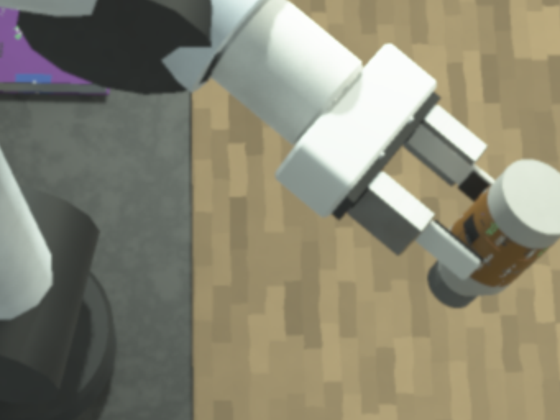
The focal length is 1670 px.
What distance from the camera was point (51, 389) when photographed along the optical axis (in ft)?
3.60

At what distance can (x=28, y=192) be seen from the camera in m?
1.10

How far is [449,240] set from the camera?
0.87 m

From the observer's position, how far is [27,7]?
83.3 centimetres
